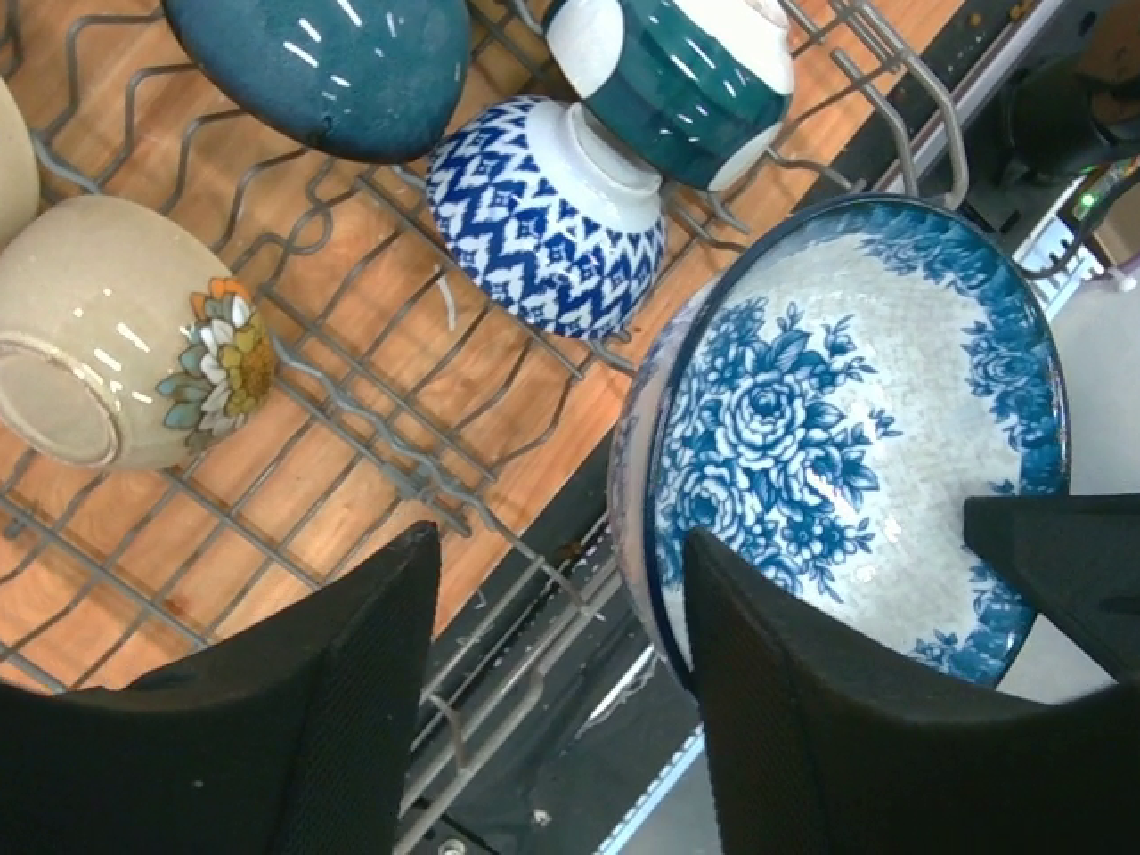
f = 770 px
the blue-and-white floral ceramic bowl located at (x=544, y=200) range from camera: 29.8 cm
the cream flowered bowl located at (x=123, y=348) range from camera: 27.4 cm
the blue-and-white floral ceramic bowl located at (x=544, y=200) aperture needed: 10.2 cm
